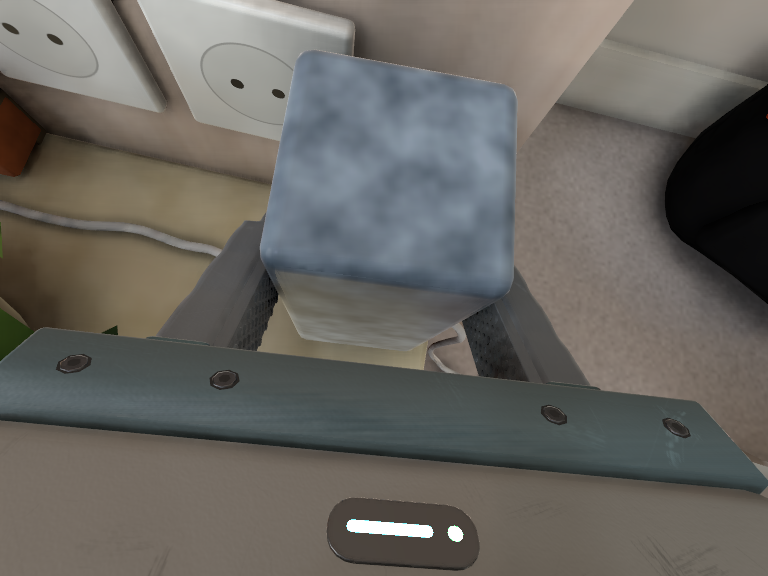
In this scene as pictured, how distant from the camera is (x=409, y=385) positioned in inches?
3.04

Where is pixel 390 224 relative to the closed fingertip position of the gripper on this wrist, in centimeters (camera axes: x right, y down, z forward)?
(0.6, 1.4, -9.4)

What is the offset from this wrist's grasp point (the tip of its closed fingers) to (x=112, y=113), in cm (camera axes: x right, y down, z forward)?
(-16.0, -7.4, 4.8)

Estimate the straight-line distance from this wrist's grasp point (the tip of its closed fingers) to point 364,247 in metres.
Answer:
0.099

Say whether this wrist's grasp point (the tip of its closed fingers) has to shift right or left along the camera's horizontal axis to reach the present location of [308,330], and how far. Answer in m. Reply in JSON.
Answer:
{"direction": "left", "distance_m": 0.033}

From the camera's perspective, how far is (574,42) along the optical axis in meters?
0.152

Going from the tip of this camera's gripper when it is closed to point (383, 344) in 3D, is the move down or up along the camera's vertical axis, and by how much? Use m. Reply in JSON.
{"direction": "down", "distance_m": 0.062}

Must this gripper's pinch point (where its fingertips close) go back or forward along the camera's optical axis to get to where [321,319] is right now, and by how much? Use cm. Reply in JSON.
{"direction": "back", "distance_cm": 3.2}

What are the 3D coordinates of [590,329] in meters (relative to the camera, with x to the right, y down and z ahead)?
(0.265, 0.053, 0.542)

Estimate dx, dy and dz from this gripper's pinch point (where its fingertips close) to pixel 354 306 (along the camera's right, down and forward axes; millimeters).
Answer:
(-6, 37, -63)

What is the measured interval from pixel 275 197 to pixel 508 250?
0.211 feet

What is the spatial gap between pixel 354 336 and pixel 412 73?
126 millimetres

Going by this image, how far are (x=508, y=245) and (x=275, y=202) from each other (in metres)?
0.064

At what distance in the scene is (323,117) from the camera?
4.62 inches

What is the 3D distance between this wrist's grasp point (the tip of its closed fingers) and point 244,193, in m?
0.136

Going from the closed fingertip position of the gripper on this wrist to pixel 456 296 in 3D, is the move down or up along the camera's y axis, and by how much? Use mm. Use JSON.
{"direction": "down", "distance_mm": 33}

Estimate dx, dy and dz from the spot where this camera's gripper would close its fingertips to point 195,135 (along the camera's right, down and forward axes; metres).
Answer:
(-0.113, -0.063, 0.054)

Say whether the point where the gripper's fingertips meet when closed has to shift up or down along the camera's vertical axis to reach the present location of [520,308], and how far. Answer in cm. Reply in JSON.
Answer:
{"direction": "down", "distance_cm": 3.7}

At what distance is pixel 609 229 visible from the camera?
582mm

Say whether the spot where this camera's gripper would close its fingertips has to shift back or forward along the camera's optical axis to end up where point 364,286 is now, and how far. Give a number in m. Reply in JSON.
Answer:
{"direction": "back", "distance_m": 0.090}
